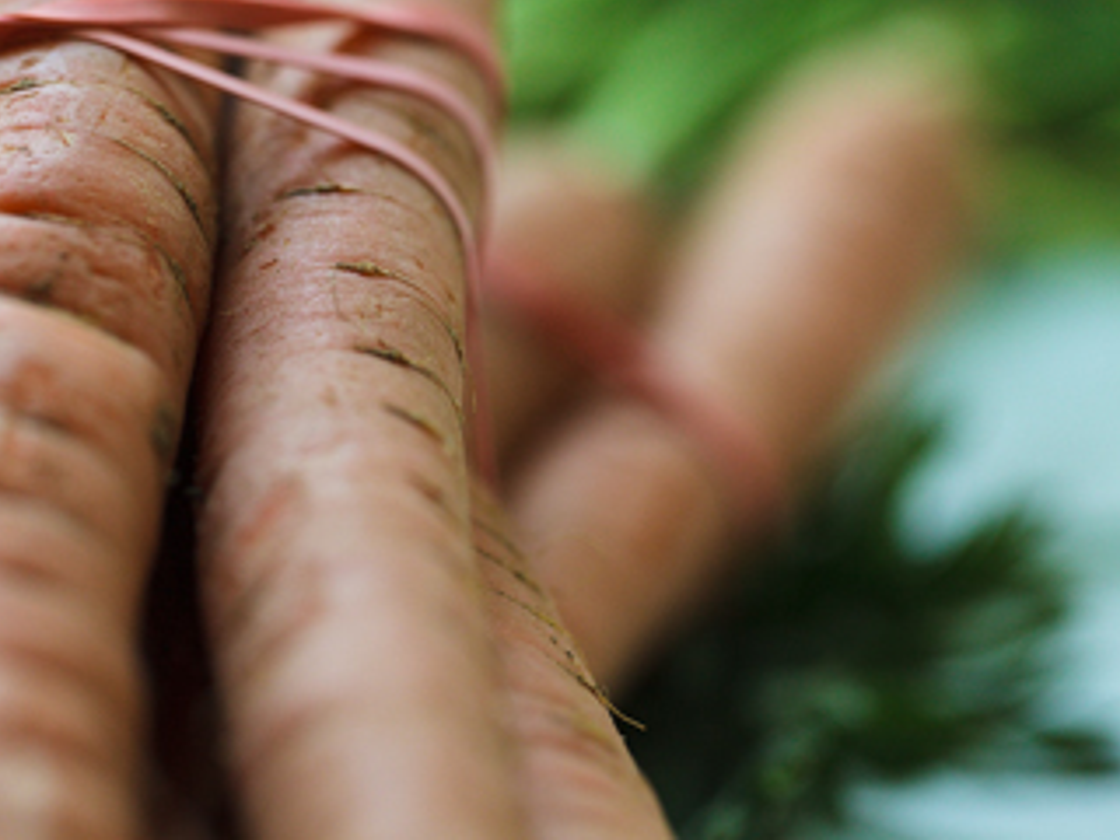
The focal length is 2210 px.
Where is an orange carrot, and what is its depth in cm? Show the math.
Pixel: (754, 344)
Opposite edges: (572, 624), (936, 78)
Apparent size = sqrt((936 - 572)**2 + (624 - 78)**2) = 656 px
Actual size ~ 6.3 cm
Depth = focal length * actual size / apparent size = 2210 * 6.3 / 656 = 21.2 cm
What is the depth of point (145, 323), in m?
0.131
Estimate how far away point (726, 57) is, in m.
0.255
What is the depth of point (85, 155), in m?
0.133
